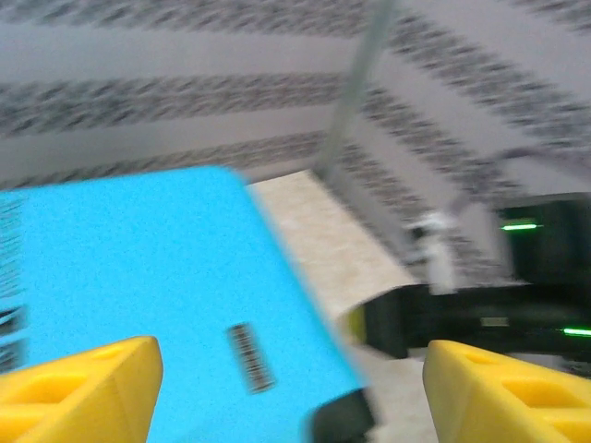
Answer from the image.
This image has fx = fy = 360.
The spot at (x=112, y=227) has a depth from the camera of 33.0cm.
The z-distance from the camera to the spot at (x=107, y=15) is 42.1cm.
The camera is separated from the spot at (x=145, y=358) by 8.4cm.
When the spot at (x=405, y=96) and the spot at (x=521, y=152) are compared by camera distance, the farther is the spot at (x=405, y=96).
